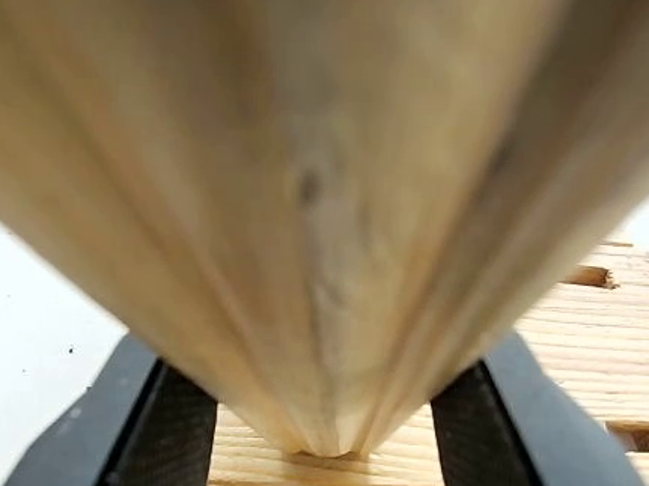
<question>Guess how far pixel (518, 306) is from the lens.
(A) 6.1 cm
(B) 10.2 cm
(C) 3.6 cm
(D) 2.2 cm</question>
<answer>(A) 6.1 cm</answer>
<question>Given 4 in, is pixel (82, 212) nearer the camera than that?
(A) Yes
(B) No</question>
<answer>(A) Yes</answer>
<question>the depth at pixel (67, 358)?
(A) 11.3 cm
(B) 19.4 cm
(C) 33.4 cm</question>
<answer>(B) 19.4 cm</answer>
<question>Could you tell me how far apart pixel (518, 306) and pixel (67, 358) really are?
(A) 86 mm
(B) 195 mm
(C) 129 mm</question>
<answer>(B) 195 mm</answer>
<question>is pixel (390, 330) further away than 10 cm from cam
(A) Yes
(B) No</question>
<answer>(B) No</answer>
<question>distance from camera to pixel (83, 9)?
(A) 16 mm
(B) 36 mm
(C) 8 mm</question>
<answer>(B) 36 mm</answer>
